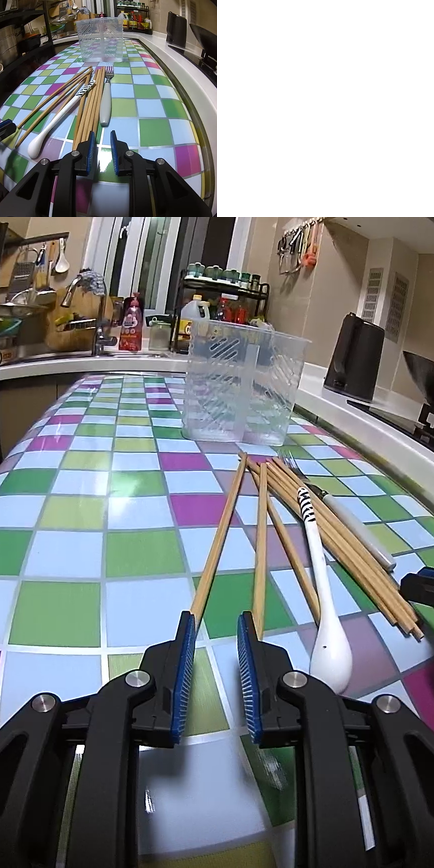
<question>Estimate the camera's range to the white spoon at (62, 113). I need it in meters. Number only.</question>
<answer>0.153</answer>
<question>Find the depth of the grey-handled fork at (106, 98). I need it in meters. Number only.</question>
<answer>0.174</answer>
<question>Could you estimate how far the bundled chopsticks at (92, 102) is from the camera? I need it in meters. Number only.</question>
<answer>0.174</answer>
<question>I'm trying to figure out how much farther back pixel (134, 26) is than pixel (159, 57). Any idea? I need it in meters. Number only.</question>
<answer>0.577</answer>
